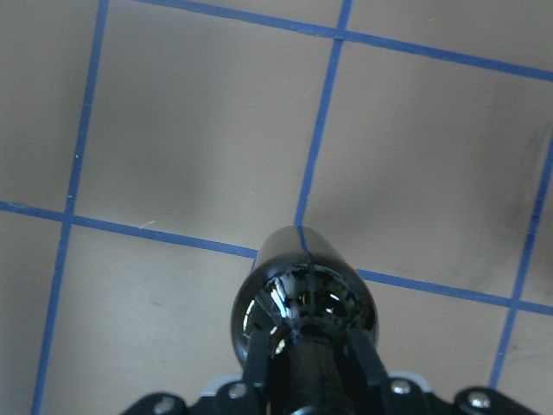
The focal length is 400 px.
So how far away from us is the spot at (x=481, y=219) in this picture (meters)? 0.421 m
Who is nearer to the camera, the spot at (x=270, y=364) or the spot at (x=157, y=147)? the spot at (x=270, y=364)
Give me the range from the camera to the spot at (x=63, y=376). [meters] 0.437 m
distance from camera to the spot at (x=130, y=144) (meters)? 0.419 m
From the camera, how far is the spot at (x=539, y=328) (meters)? 0.429 m
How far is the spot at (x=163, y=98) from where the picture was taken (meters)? 0.416 m
